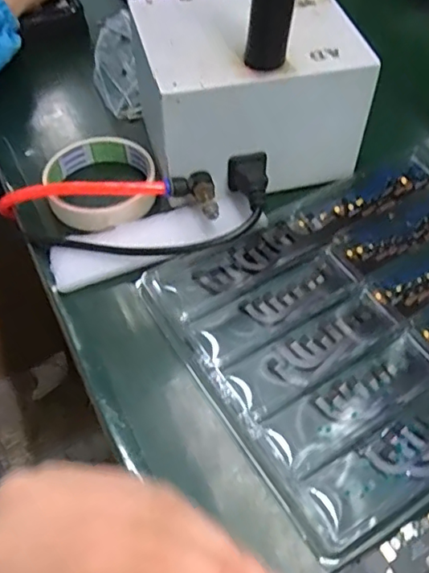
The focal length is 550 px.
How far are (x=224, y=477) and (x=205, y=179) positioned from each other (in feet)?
0.712

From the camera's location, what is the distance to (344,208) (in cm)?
42.9

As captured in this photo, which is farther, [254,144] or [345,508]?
[254,144]

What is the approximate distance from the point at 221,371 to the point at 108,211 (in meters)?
0.156

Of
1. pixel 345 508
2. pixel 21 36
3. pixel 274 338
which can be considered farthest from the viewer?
pixel 21 36

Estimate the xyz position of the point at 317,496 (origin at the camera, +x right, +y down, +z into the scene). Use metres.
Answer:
(0.058, 0.117, 0.299)

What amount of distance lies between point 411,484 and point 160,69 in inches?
12.04

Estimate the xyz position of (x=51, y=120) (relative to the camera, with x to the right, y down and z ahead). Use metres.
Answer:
(-0.150, -0.153, 0.524)

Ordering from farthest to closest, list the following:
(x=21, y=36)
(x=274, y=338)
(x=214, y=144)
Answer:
(x=21, y=36)
(x=214, y=144)
(x=274, y=338)

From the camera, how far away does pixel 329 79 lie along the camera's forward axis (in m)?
0.382

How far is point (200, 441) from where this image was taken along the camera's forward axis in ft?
1.066

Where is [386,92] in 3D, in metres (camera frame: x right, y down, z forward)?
(0.650, -0.728, 2.092)

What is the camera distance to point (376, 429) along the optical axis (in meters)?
0.323

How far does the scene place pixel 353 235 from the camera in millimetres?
412

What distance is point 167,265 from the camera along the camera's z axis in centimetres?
38.9

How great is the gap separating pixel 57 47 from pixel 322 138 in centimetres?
31.4

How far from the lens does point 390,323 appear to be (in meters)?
0.368

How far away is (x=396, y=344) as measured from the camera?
357mm

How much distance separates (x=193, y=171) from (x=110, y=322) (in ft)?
0.421

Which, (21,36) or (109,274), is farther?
(21,36)

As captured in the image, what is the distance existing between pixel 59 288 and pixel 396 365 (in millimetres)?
236

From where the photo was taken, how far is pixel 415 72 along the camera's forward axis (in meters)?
1.997

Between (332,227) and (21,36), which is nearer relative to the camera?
(332,227)
